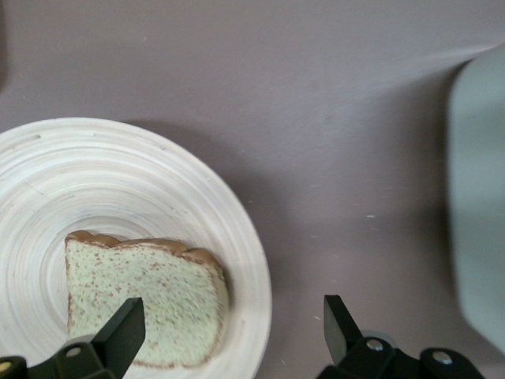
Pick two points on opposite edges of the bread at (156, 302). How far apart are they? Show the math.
Real span ≈ 14.4 cm
Edge pixels: (68, 293), (227, 311)
Span in the image = sqrt((227 - 68)^2 + (311 - 293)^2) = 160 px
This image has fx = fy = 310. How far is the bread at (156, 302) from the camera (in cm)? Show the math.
Distance from the camera = focal length * real span / span in the image = 310 * 14.4 / 160 = 27.9 cm
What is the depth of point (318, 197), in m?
0.277
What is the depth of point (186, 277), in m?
0.252
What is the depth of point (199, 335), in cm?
25.6
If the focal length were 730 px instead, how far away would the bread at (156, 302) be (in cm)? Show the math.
Distance from the camera = focal length * real span / span in the image = 730 * 14.4 / 160 = 65.7 cm
